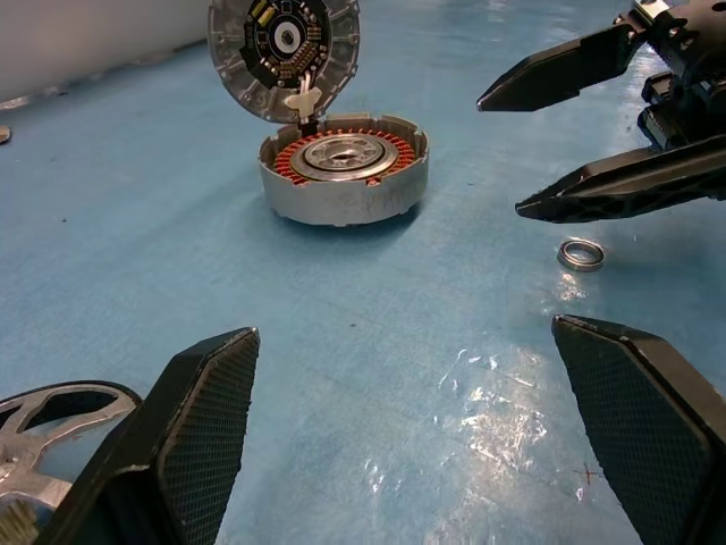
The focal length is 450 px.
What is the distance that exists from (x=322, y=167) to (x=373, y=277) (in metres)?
0.067

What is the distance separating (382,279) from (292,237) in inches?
2.31

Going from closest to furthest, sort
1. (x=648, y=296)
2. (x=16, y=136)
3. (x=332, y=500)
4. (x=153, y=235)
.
1. (x=332, y=500)
2. (x=648, y=296)
3. (x=153, y=235)
4. (x=16, y=136)

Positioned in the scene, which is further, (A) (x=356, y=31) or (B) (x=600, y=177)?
(A) (x=356, y=31)

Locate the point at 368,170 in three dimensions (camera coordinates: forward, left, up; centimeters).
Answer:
(23.3, -0.2, 5.7)

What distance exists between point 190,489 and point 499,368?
132 millimetres

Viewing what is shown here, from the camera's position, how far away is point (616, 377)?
0.267 feet

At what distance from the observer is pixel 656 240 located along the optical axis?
0.231 metres

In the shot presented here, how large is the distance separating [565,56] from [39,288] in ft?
0.911

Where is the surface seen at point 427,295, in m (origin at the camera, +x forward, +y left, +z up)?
(0.206, -0.029, -0.007)

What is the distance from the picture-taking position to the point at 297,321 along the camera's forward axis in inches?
7.67

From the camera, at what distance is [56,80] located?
1.493 feet

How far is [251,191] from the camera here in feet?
0.916

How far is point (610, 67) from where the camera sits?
213mm

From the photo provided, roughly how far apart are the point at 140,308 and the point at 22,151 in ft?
0.777

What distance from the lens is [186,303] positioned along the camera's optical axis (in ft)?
0.669

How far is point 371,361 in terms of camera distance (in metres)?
0.179

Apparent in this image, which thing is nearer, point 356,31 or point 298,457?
point 298,457

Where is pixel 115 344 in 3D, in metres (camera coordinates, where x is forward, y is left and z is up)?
(0.188, 0.105, -0.027)

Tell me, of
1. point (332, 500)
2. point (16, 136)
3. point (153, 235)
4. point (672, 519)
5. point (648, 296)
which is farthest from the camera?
point (16, 136)

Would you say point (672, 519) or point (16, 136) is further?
point (16, 136)

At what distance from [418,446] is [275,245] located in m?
0.129

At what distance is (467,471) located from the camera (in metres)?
0.145
